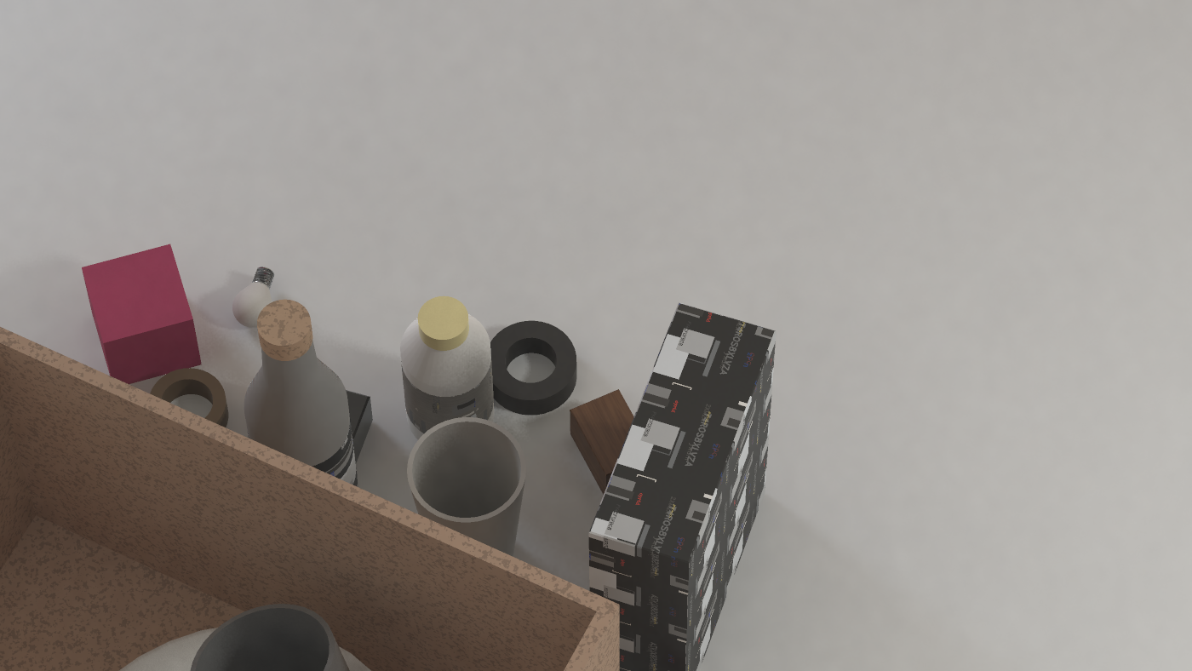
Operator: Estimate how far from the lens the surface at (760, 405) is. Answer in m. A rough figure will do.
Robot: Around 2.2 m.
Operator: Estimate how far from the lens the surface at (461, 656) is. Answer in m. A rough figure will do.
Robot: Around 2.2 m.
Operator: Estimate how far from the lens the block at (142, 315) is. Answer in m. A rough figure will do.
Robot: Around 2.4 m.
